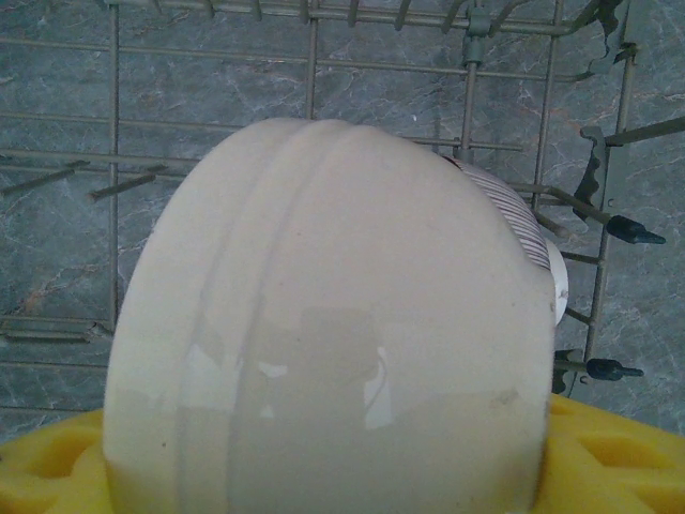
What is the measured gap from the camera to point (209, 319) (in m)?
0.060

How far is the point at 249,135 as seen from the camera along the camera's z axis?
0.264ft

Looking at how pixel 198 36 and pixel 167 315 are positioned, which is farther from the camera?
pixel 198 36

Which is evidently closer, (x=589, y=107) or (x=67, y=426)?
(x=67, y=426)

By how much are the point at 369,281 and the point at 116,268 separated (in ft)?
0.851

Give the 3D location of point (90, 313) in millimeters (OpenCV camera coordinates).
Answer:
(-172, 40, 278)

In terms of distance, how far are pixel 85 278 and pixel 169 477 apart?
0.864 ft

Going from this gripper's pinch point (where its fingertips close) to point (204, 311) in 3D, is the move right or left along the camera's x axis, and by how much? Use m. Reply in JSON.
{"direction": "left", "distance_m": 0.021}

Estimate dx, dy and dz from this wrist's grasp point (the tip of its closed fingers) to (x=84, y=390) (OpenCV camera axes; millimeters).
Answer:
(-180, 58, 190)

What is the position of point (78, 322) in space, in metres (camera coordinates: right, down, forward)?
(-0.180, 0.047, 0.278)

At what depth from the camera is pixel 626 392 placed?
291 millimetres

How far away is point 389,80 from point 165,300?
242mm

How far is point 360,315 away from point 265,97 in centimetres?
23.8

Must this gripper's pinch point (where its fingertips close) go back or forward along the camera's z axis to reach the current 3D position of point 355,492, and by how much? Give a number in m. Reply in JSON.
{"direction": "back", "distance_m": 0.035}

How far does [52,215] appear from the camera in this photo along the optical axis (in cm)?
27.1

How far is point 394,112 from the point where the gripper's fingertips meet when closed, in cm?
21.8

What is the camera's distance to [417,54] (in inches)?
10.43

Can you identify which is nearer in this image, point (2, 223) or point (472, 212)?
point (472, 212)

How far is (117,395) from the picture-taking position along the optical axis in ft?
0.200

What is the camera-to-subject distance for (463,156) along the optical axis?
0.240 meters

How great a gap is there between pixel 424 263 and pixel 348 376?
0.021 meters

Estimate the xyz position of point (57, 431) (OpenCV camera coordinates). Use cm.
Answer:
(-4.8, 2.9, 6.8)

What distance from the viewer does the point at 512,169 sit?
0.898 feet

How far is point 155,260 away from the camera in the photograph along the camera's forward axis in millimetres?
65

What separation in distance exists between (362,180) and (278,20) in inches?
9.34
